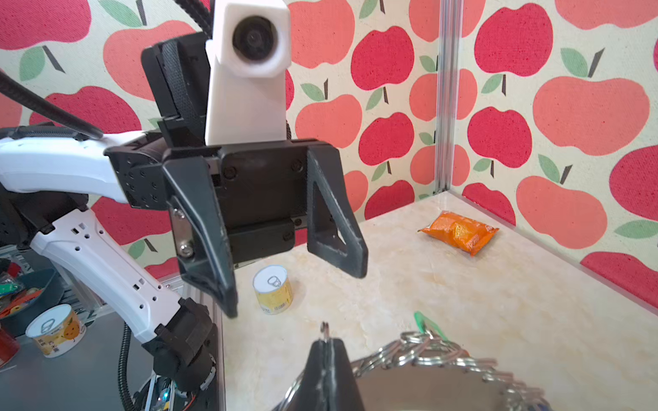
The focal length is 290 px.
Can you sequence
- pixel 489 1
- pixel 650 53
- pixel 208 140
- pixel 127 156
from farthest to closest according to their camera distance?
pixel 489 1
pixel 650 53
pixel 127 156
pixel 208 140

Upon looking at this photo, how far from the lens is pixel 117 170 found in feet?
0.824

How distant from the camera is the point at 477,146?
789mm

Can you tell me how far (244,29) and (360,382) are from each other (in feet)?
0.579

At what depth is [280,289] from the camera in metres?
0.586

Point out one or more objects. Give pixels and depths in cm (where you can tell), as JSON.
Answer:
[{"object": "flat grey disc", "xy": [435, 391]}, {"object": "small yellow can", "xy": [272, 288], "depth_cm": 58.2}, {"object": "orange foil packet", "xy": [458, 232], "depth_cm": 66.4}]

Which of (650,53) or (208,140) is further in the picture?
(650,53)

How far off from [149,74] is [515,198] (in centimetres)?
79.4

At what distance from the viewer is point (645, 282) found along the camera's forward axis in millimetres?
524

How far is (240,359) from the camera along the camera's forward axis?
0.536 m

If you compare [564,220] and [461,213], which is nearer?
[564,220]

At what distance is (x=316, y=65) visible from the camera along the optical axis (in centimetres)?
66.8

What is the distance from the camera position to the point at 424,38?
2.420 feet

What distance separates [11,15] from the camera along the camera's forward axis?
469 mm

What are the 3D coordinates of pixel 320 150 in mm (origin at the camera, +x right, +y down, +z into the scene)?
(-5, -32, 174)

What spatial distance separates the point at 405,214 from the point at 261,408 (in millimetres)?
567

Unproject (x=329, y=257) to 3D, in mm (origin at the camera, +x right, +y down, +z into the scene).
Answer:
(0, 28, 165)

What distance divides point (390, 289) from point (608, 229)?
0.426m
